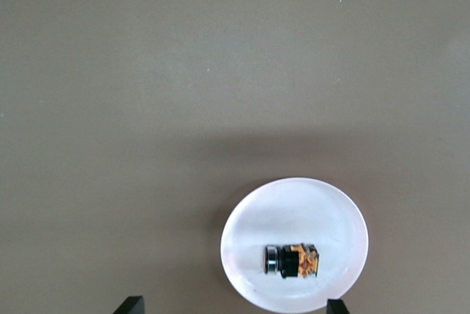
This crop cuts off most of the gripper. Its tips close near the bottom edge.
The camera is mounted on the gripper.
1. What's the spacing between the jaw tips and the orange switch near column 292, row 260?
22.5 centimeters
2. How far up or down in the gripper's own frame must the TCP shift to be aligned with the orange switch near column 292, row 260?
down: 4.8 centimeters
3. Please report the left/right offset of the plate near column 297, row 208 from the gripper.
right: 6.1 centimeters
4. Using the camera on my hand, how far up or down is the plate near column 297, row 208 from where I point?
up: 1.4 centimeters
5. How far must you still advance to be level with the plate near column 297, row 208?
23.2 centimeters
